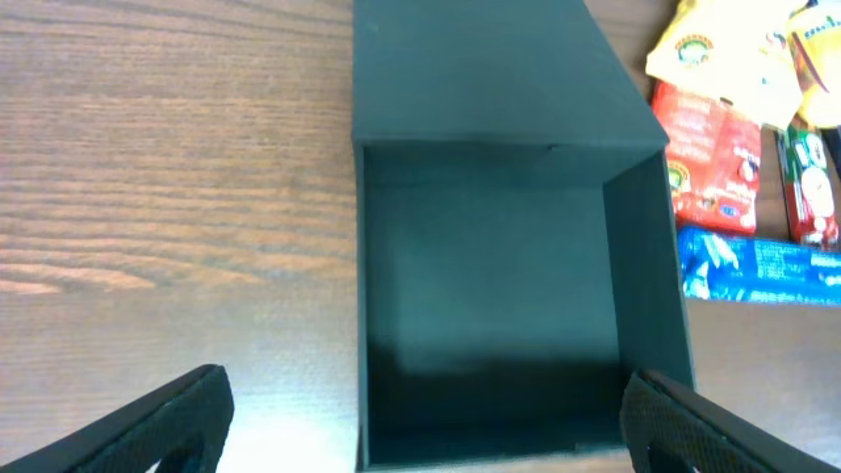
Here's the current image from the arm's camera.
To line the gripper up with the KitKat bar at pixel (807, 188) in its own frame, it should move 12.4 inches right and 1.8 inches down.
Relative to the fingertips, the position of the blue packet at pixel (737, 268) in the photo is higher.
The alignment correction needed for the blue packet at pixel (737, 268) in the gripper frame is 9.0 inches right and 3.3 inches down.
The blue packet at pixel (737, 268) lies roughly 12.3 inches from the fingertips.
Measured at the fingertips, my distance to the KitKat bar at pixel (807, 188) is 16.2 inches.
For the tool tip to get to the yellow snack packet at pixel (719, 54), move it 9.0 inches right, 2.2 inches up and 11.3 inches forward.
